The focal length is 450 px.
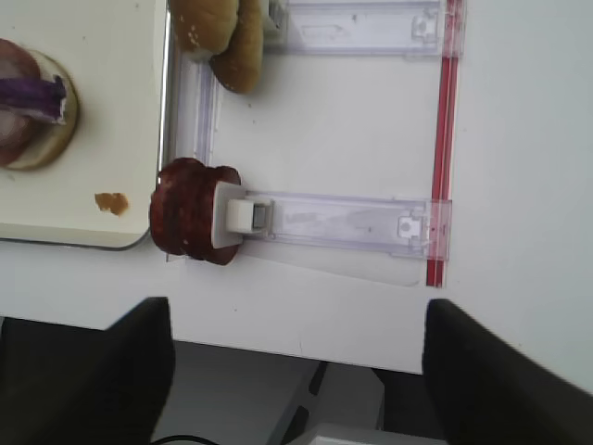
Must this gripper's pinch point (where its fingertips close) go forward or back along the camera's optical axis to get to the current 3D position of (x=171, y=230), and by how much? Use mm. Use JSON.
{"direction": "forward", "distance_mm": 150}

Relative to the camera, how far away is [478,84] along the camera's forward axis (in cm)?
29.0

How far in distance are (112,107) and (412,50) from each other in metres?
0.216

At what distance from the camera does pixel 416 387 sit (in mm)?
313

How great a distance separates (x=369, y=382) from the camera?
14.84 inches

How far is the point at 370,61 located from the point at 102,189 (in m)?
0.212

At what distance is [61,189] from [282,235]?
0.172m

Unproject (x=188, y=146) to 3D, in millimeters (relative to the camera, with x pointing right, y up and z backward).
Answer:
(-79, 45, -325)

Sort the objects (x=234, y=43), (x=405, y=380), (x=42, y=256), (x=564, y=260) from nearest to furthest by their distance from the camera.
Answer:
(x=234, y=43) → (x=564, y=260) → (x=405, y=380) → (x=42, y=256)

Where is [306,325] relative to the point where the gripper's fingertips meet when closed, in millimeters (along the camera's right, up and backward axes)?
(5, -47, -189)

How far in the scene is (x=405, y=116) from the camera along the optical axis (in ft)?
0.977

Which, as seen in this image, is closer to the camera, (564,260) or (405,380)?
(564,260)

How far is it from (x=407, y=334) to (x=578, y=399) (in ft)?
0.756

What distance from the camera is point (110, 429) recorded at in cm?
8.5

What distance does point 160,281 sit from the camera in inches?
12.91

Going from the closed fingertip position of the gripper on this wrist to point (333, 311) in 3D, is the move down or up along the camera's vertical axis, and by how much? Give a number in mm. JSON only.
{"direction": "down", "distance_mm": 36}

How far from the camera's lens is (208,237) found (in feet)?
0.860

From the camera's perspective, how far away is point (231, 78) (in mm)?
273

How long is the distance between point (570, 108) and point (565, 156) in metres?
0.030

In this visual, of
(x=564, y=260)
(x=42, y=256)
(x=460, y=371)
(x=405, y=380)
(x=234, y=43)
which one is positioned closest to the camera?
(x=460, y=371)

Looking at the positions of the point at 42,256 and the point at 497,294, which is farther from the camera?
the point at 42,256

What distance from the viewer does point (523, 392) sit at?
0.075m

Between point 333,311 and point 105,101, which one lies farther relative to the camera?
point 105,101

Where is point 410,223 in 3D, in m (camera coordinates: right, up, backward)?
(0.073, -0.010, -0.296)

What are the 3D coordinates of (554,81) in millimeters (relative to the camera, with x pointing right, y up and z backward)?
(158, 79, -281)

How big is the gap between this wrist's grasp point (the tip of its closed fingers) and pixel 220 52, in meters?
0.176

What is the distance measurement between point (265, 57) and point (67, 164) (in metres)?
0.168
